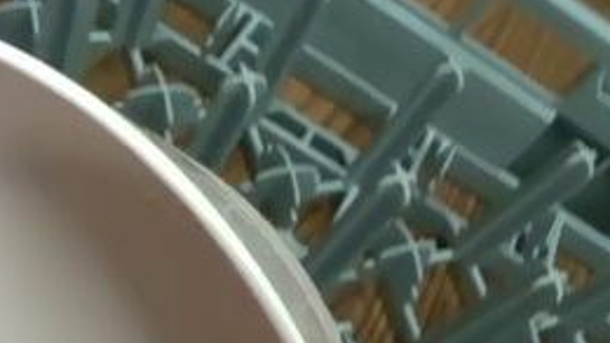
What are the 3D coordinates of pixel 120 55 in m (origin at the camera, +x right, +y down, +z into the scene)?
(-0.070, -0.045, 0.301)

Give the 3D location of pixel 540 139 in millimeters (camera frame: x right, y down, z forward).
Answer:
(99, -13, 312)

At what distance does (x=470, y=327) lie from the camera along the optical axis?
0.246 m

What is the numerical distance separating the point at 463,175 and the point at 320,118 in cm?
6.7

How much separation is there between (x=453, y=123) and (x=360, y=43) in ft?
0.170

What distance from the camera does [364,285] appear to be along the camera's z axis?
0.925 feet

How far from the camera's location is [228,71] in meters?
0.306

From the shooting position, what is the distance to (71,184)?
0.112 meters

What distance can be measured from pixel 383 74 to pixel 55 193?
0.726ft

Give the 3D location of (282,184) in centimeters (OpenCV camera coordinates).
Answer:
(-0.7, 0.5, 28.1)

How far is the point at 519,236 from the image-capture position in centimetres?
31.0

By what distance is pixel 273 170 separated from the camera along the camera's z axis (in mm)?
287

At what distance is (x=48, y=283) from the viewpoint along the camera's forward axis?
12.5cm

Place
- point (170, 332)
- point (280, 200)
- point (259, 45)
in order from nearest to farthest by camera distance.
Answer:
point (170, 332)
point (280, 200)
point (259, 45)

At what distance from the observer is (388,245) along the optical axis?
0.943ft

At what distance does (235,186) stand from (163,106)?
3.8cm

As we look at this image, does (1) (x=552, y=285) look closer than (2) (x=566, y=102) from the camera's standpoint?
Yes

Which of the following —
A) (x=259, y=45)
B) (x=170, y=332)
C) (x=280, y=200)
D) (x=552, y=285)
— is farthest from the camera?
(x=259, y=45)

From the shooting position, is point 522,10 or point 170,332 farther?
point 522,10

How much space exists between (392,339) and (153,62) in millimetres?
141

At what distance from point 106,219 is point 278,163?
178mm

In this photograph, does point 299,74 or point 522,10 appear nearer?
point 522,10

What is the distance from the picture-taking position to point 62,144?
105mm
